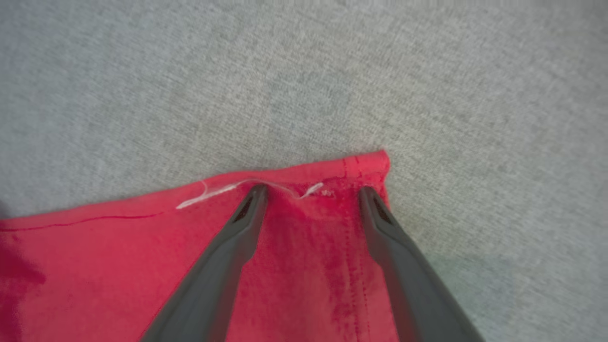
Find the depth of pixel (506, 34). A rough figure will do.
roughly 9 cm
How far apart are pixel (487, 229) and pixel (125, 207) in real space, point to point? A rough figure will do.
roughly 16 cm
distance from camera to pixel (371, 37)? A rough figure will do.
roughly 9 cm
